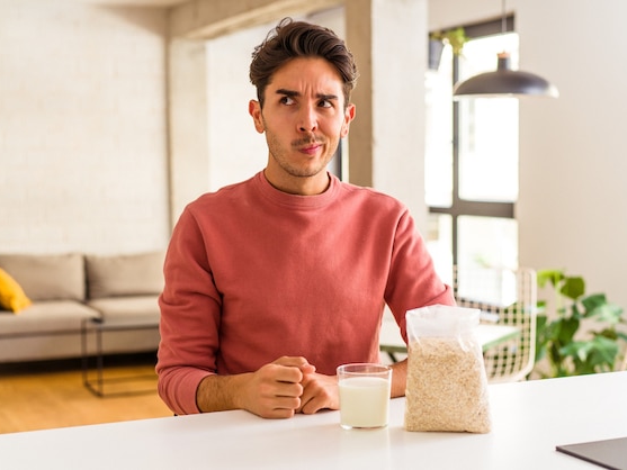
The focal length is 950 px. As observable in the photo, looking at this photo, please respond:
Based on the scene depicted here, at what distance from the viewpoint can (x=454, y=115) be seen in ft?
22.1

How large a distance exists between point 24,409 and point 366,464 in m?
4.59

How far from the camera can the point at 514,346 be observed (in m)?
4.45

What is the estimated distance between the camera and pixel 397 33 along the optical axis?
4702 mm

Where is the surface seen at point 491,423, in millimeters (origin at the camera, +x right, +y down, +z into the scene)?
(259, 275, 1375)

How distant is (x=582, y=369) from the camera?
477 centimetres

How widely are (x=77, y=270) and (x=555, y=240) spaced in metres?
3.54

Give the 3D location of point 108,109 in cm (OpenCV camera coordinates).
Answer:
(-162, -99, 751)

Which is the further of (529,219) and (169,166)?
(169,166)

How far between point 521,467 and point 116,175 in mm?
6659

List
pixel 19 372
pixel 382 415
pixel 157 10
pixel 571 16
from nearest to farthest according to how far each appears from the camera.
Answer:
pixel 382 415
pixel 571 16
pixel 19 372
pixel 157 10

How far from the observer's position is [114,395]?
5.87 meters

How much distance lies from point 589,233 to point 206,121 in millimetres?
3547

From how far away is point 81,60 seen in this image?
7416 millimetres

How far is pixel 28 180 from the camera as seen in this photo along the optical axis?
723 centimetres

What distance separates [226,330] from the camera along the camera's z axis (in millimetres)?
1762

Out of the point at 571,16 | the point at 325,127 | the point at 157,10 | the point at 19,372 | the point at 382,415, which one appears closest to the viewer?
the point at 382,415

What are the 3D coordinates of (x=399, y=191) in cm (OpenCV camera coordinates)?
(43, -22, 474)

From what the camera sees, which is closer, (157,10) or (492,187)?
(492,187)

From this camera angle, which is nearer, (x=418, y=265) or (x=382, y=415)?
(x=382, y=415)

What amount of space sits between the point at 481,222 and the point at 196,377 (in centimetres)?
510

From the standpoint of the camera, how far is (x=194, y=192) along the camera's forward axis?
780cm

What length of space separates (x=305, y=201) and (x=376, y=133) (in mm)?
2916
